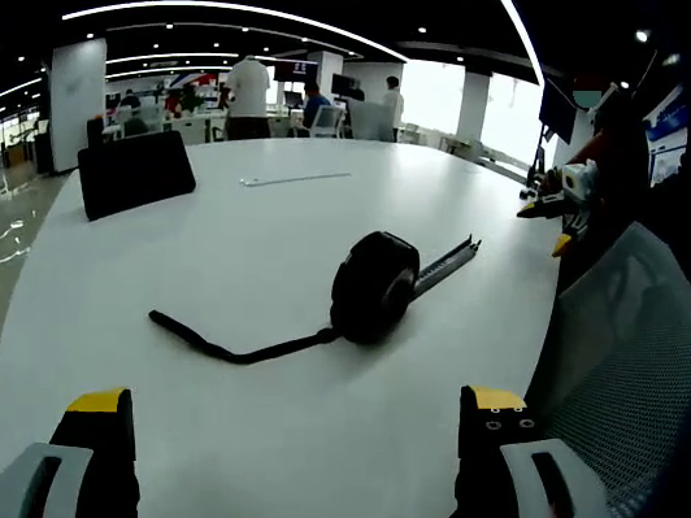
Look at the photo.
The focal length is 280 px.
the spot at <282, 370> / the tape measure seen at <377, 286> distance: 9.9 centimetres
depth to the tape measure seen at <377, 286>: 21.1 centimetres
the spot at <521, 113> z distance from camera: 409.3 centimetres
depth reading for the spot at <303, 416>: 16.9 centimetres
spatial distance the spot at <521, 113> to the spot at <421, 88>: 244.1 centimetres
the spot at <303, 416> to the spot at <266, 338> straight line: 7.8 centimetres
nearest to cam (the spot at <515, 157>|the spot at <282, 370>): the spot at <282, 370>
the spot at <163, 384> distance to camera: 15.8 centimetres
